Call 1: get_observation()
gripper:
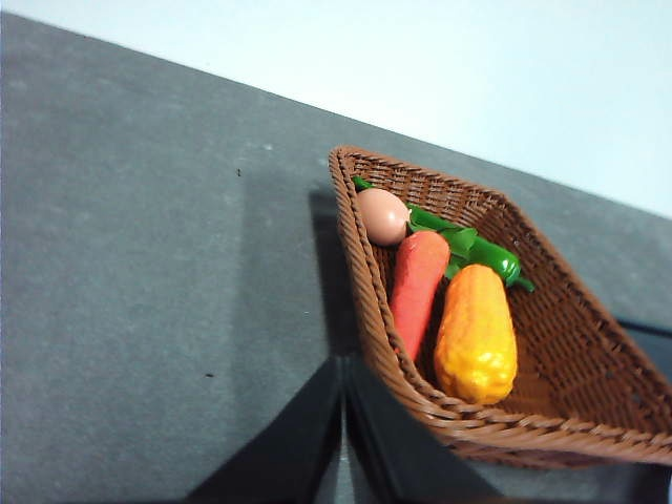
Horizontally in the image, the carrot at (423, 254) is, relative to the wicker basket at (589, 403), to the left.
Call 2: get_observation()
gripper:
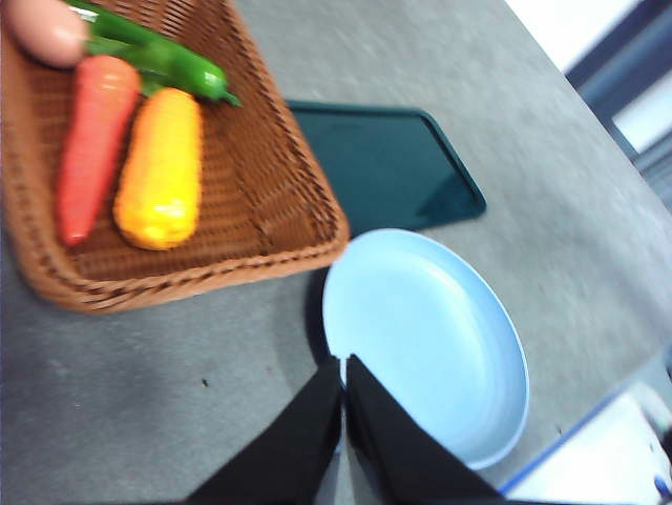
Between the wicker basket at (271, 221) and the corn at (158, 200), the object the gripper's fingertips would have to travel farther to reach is the wicker basket.
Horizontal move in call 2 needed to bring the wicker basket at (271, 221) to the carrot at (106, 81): left.
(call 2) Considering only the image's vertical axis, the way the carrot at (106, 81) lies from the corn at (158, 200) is up.
